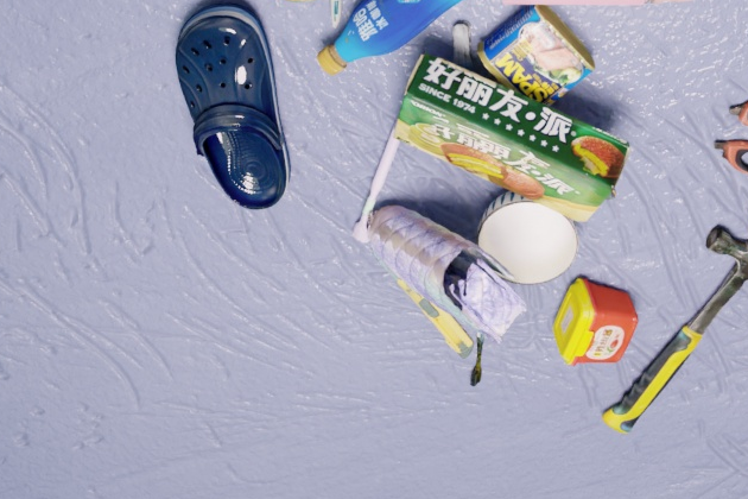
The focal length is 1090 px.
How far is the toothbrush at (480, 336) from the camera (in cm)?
136.5
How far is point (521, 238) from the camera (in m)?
1.229
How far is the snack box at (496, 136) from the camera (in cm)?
116.4
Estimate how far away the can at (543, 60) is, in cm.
116.3
